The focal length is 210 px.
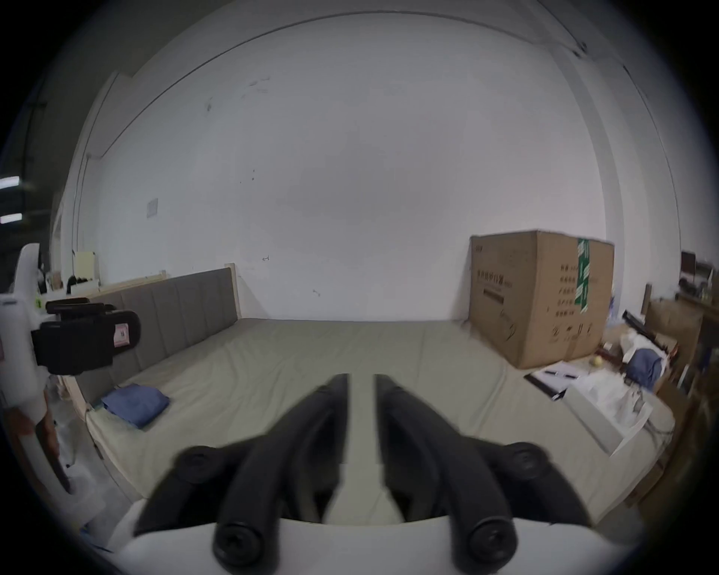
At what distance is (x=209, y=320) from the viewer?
103.0cm

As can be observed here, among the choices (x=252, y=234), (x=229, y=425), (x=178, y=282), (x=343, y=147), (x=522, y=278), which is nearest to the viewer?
(x=229, y=425)

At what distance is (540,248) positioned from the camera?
53.1 cm

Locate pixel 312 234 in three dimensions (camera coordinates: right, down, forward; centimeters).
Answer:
(-28.0, -31.9, 123.1)

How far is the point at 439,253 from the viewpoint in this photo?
1.161m

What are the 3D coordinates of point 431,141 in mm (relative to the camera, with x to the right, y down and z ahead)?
(429, -875, 1033)

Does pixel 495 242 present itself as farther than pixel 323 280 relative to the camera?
No

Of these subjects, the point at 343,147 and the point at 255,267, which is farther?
the point at 255,267

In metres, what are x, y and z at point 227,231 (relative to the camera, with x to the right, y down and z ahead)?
(-0.936, -0.396, 1.292)

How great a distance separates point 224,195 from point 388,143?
117.8 cm

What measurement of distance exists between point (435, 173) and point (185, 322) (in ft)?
5.222

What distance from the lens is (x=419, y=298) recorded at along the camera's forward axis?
1221mm

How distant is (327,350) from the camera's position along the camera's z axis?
87.5 centimetres

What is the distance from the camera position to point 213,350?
0.824m

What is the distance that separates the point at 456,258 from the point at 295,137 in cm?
127.6

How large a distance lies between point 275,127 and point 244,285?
3.725 ft

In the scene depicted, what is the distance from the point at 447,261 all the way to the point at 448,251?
63mm

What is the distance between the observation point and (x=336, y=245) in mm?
1226

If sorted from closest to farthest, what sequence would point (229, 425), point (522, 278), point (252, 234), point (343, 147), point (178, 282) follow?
1. point (229, 425)
2. point (522, 278)
3. point (178, 282)
4. point (343, 147)
5. point (252, 234)

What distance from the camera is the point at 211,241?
1.319 meters

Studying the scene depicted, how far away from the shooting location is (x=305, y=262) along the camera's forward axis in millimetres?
1265

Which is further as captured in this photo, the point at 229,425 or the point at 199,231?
the point at 199,231

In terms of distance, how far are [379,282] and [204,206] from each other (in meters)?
1.438
